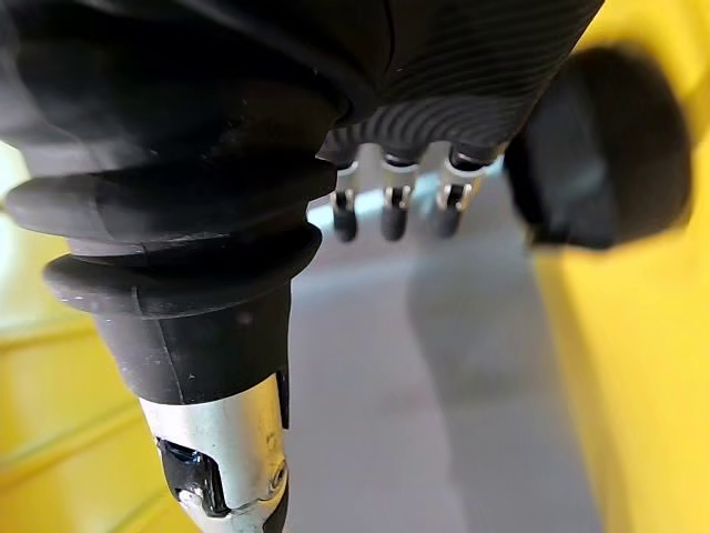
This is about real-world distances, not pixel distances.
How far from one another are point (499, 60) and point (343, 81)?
4.3 cm

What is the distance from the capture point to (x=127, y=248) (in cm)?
6.1

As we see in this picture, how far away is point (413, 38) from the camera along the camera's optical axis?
0.07m

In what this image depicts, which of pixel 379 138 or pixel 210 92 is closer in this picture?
pixel 210 92

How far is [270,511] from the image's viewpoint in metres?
0.10

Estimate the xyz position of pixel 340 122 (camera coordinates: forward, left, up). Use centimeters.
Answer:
(8.0, 0.1, 3.7)

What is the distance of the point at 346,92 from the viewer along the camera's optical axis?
65mm

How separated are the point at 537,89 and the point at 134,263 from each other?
0.356 ft

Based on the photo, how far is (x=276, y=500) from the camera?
0.344 feet

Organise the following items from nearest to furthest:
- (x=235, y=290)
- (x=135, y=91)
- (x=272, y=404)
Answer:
(x=135, y=91) → (x=235, y=290) → (x=272, y=404)

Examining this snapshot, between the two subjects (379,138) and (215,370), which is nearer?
(215,370)

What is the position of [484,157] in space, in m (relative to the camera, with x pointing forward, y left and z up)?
(0.139, -0.057, 0.051)

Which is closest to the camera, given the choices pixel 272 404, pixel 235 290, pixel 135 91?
pixel 135 91

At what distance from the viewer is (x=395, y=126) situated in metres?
0.11

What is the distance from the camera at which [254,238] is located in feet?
0.22

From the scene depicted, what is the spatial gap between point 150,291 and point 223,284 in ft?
0.04

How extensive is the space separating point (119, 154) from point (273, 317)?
0.05 metres

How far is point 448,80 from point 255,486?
12.3 cm

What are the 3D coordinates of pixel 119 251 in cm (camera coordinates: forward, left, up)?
(6.2, 4.2, 0.5)

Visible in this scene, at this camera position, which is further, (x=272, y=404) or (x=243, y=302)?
(x=272, y=404)

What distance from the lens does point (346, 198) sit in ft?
0.56

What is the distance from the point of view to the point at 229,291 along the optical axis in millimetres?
63
